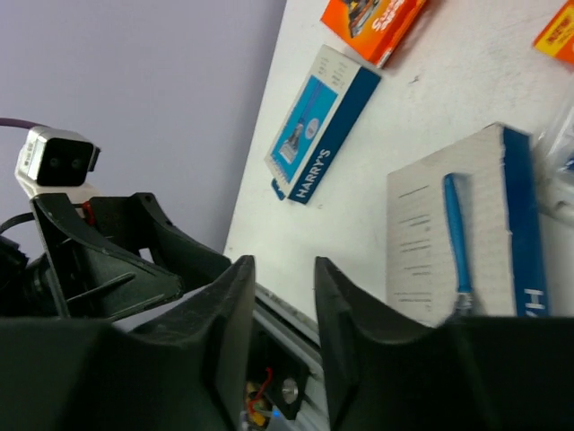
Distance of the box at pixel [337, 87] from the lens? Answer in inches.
approximately 16.8 inches
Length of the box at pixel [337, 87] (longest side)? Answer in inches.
approximately 8.2 inches
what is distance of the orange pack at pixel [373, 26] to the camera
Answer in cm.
approximately 41.0 centimetres
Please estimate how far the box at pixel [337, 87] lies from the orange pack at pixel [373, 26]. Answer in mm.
approximately 79 millimetres
